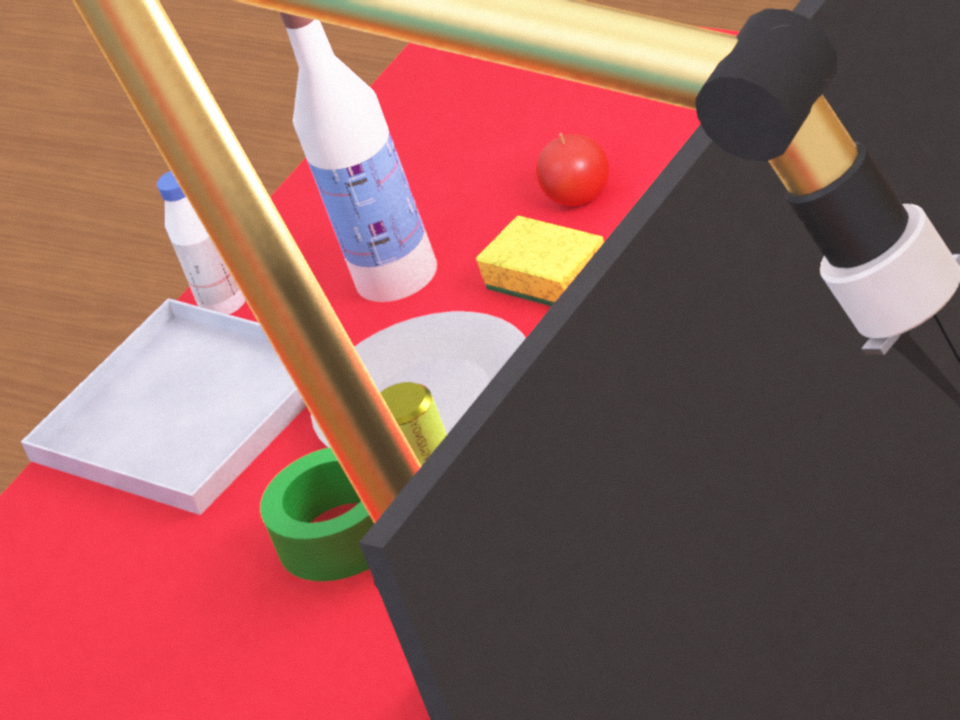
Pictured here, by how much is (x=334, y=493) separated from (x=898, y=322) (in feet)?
2.808

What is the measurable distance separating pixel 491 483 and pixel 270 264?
262 mm

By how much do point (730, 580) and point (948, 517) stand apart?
1.098 feet

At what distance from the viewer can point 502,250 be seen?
11.165 feet

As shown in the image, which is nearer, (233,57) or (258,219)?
(258,219)

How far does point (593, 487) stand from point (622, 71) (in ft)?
1.265

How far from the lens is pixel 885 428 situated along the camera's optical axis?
3.074 m

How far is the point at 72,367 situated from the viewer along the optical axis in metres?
4.957

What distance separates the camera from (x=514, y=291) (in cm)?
340.4

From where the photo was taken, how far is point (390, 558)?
100.59 inches

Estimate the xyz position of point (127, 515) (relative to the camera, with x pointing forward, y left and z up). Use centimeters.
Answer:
(332.1, 30.2, -13.3)

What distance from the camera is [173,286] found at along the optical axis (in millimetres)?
5034

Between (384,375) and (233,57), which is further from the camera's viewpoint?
(233,57)

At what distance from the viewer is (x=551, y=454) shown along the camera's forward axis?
8.831ft

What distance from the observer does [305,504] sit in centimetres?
323.2

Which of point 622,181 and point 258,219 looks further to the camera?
point 622,181

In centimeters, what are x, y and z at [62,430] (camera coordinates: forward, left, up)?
(343.8, 37.0, -6.3)
